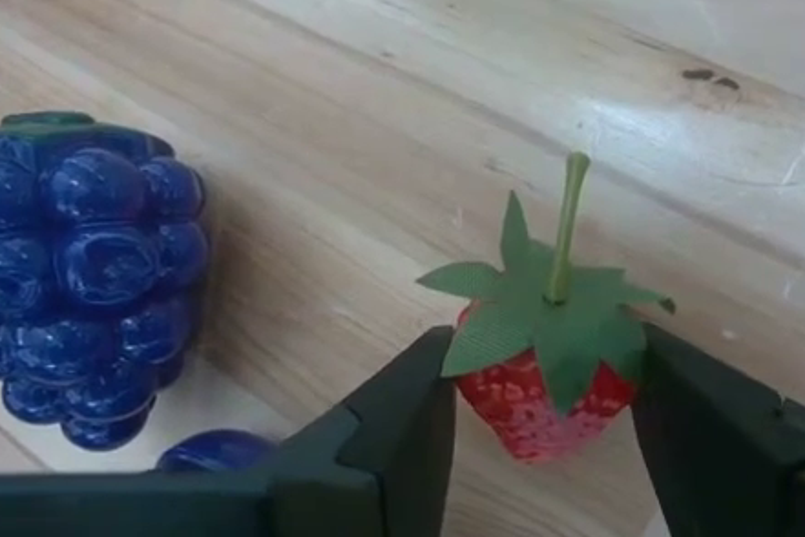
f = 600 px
I need the distance from the fingertips to the red strawberry at (543, 377). I need it in m. Answer: 0.018 metres.
How far are the gripper fingertips from the grapes at (57, 278) (m)? Answer: 0.084 metres.
